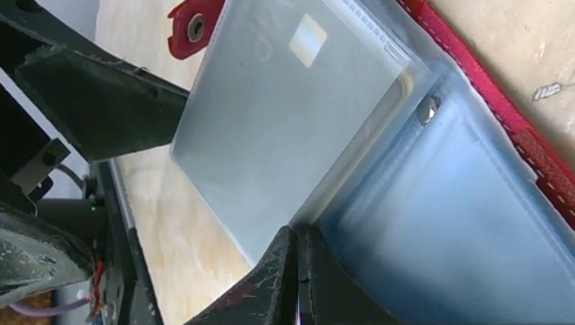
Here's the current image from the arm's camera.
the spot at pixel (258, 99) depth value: 14.2cm
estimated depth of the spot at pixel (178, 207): 29.4cm
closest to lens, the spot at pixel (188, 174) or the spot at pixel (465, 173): the spot at pixel (465, 173)
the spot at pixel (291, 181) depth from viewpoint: 14.1cm
